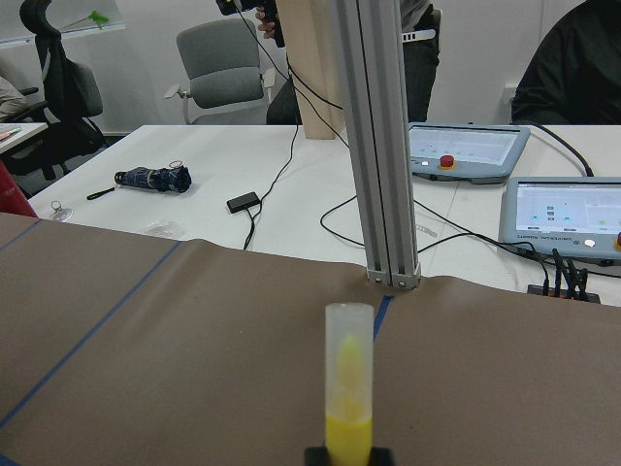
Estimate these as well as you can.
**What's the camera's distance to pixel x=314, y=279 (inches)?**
25.6 in.

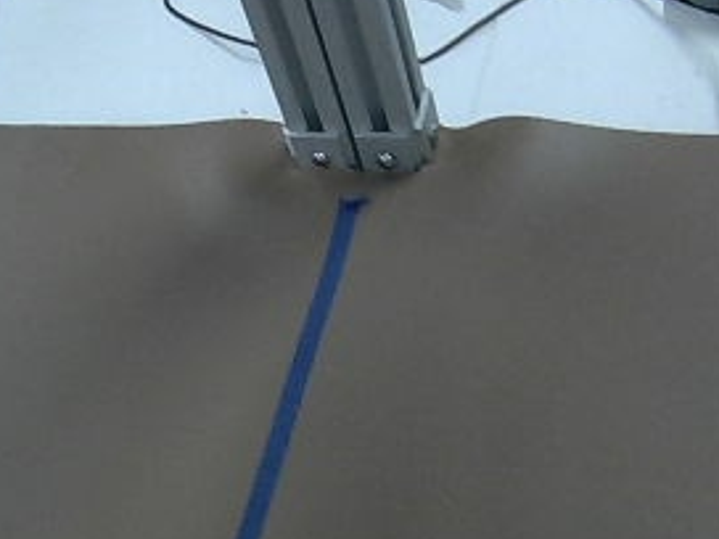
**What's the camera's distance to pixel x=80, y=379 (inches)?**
21.9 in.

